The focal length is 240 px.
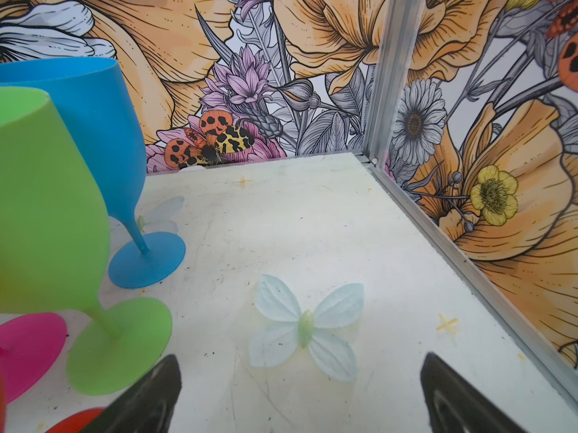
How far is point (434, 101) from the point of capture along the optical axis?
0.347 metres

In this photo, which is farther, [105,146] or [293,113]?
[293,113]

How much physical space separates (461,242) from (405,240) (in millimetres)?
115

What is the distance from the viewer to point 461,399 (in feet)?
0.212

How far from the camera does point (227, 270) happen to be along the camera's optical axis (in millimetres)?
253

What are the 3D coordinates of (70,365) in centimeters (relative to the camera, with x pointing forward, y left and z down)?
(18.9, 16.8, 10.8)

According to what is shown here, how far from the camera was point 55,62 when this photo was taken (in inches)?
7.76

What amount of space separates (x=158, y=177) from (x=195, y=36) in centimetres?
19.4

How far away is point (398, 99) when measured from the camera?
1.371 ft

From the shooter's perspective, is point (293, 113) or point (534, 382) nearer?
point (534, 382)

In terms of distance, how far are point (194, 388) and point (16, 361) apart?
14.4cm

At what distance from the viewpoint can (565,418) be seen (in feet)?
0.495

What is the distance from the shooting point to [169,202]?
344 millimetres

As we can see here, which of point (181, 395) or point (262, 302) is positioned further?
point (262, 302)

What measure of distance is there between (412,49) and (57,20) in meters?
0.468

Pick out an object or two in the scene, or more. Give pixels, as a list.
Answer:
- green glass (27, 195)

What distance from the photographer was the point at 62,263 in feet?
0.393

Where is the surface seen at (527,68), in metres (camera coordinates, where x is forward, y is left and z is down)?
(0.231, -0.231, -0.134)
